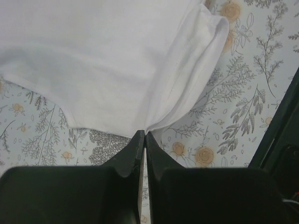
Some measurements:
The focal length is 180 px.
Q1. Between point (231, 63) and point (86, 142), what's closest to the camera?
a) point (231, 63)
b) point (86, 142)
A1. a

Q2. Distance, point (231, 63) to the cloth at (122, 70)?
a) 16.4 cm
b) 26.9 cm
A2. a

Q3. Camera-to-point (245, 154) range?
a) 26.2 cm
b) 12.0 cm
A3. a

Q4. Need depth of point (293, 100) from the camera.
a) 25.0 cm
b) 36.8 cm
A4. a

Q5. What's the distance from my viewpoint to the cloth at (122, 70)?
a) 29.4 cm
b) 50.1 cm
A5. a

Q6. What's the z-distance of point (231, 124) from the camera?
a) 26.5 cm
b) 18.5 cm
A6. a

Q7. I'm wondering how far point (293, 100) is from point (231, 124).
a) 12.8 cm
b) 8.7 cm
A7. b

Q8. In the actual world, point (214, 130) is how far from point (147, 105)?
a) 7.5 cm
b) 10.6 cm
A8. b

